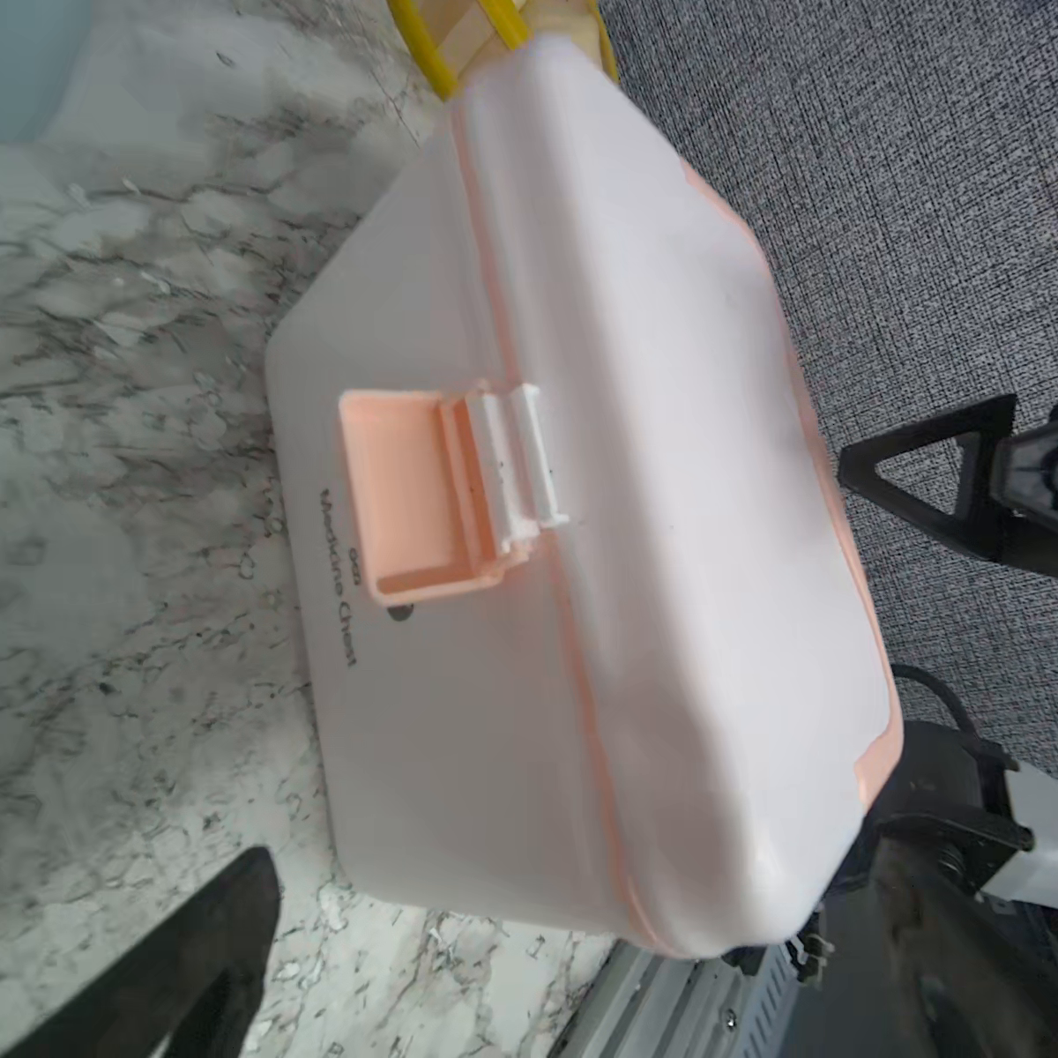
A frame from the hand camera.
the peach latch at pixel (451,487) width across	41 millimeters.
